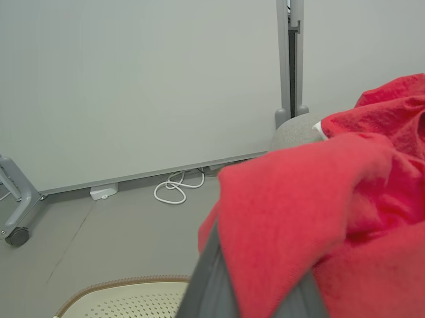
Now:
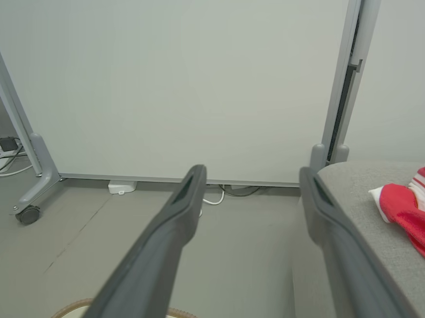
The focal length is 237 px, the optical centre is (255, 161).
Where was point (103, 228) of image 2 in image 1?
[94, 231]
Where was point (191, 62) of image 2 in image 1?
[140, 54]
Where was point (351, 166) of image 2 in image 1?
[302, 117]
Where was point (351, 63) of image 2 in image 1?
[290, 26]
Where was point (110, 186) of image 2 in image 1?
[92, 193]
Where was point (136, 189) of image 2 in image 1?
[119, 190]
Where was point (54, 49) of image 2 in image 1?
[2, 69]
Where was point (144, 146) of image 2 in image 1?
[115, 147]
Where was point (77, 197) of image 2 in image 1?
[62, 211]
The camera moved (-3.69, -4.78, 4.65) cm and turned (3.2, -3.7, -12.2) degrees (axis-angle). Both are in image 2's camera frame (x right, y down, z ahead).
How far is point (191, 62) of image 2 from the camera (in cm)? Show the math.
In image 1: (140, 54)
Lens distortion: small
Without the rotation = (140, 54) rotated by (-3.2, 3.7, 12.2) degrees = (183, 53)
Parallax in y = 53 - 62 = -9 px, too small to triangulate
Depth: about 63.3 cm
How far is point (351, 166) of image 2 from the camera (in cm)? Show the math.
In image 1: (302, 117)
Lens distortion: small
Without the rotation = (302, 117) rotated by (-3.2, 3.7, 12.2) degrees = (325, 142)
Parallax in x = 325 - 351 = -26 px
Pixels from centre = 325 - 255 = 70 px
Depth = (focal length * move right - pixels from centre * move ahead) / parallax = (237 * (-3.69) - 70 * 4.65) / (-26) = (-874.53 - 325.5) / (-26) = -1200.03 / (-26) = 46.2 cm
